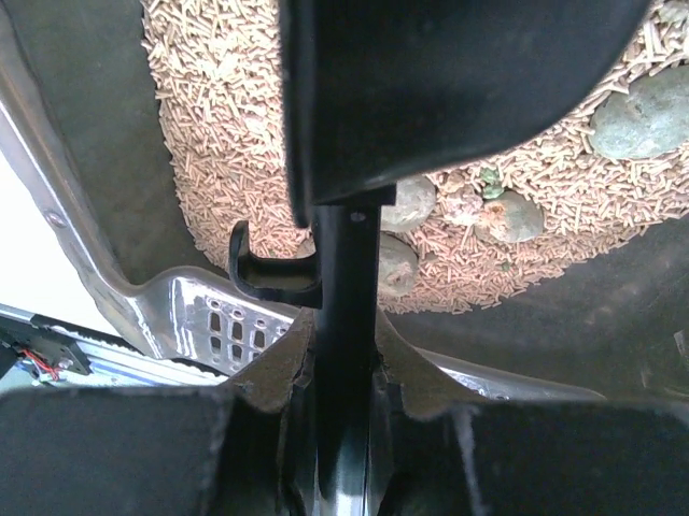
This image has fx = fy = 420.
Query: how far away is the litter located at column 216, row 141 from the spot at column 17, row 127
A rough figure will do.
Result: 7 centimetres
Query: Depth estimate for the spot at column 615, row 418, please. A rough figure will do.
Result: 3 centimetres
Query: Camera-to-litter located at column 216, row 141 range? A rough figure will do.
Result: 17 centimetres
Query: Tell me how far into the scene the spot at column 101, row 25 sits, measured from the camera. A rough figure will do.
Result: 13 centimetres
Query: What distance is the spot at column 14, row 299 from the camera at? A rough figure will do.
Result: 38 centimetres
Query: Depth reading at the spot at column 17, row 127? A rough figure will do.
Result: 11 centimetres
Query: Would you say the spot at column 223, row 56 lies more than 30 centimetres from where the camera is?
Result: no
